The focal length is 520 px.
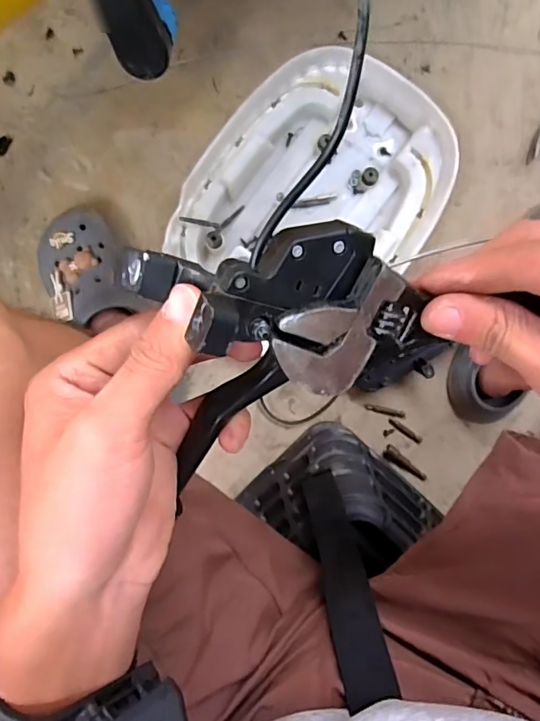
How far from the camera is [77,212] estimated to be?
625 millimetres

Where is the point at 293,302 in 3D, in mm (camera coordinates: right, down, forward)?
(9, -22, 198)

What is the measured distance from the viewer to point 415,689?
304mm

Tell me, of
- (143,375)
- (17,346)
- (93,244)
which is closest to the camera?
(143,375)

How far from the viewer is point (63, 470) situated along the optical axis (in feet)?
0.584

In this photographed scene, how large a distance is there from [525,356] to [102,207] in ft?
1.947

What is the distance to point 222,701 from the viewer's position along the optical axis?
310mm

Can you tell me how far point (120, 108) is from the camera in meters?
0.662

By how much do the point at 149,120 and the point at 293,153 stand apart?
0.617 ft

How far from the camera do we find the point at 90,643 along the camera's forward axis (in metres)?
0.205

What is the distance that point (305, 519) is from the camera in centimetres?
48.2

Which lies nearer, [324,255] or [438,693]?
[324,255]

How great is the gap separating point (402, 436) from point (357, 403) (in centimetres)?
7.2

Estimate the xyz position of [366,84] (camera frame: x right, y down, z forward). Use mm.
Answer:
(118, -337, 638)

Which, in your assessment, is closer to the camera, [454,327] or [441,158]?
[454,327]

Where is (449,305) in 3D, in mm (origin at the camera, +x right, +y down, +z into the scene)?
(67, -21, 195)

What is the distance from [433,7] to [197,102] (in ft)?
1.038

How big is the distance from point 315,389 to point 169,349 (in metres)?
0.059

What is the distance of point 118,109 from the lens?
661 mm

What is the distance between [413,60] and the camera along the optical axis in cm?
65.6

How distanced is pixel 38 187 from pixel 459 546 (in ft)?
2.066

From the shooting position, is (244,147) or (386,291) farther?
(244,147)

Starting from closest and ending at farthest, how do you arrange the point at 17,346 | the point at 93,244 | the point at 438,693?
the point at 17,346 < the point at 438,693 < the point at 93,244
